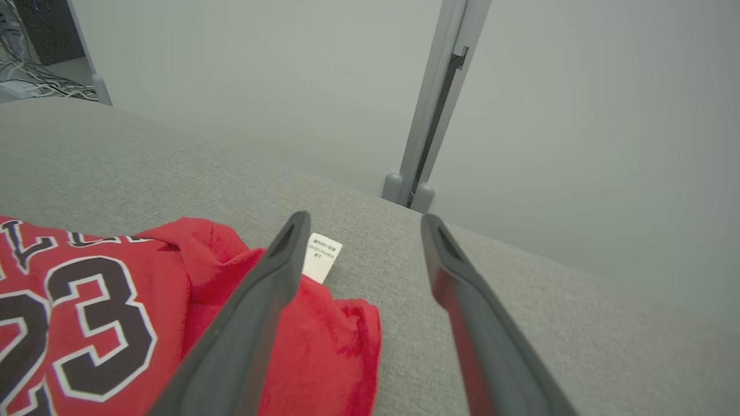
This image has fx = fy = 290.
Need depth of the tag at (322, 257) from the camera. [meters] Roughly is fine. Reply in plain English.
Looking through the camera, the tag at (322, 257) is about 0.20 m away.
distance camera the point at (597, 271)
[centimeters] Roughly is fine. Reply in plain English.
The depth of the point at (597, 271) is 54 cm.
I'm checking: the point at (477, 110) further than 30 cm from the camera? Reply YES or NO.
YES
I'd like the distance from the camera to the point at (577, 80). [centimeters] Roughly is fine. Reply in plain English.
Relative to the camera, the point at (577, 80) sits at a depth of 40 cm.
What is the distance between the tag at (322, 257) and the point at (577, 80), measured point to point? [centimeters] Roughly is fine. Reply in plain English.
The straight-line distance between the tag at (322, 257) and the point at (577, 80) is 45 cm.
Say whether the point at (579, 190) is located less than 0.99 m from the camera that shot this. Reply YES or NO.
YES
